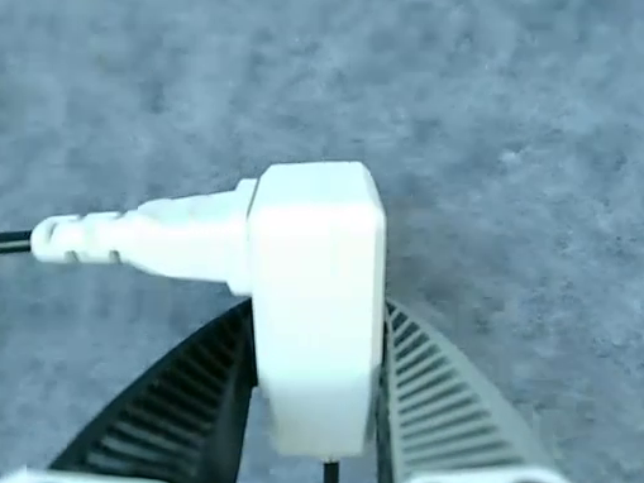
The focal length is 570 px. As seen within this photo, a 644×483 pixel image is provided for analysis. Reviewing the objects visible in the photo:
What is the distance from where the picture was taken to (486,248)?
12.3cm

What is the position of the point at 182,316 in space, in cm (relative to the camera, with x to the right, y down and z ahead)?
(-3.4, 1.8, 13.8)

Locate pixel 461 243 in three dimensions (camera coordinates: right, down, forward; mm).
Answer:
(30, 0, 123)

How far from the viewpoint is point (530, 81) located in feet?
0.36

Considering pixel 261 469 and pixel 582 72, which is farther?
pixel 261 469

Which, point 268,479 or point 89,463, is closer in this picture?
point 89,463

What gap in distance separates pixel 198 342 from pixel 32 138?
60 mm

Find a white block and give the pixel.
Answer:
[313, 238]

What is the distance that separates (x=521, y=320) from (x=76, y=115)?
0.11 m

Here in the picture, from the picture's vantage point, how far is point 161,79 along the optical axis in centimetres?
11.7

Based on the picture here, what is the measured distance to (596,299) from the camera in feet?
0.41

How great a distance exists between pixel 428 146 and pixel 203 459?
0.07m

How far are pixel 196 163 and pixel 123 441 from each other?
0.06 meters

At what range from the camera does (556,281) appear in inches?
4.87

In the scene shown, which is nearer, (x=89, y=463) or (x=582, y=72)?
(x=89, y=463)

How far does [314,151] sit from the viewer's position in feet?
0.39

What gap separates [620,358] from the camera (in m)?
0.13

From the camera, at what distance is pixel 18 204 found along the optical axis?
0.13 m
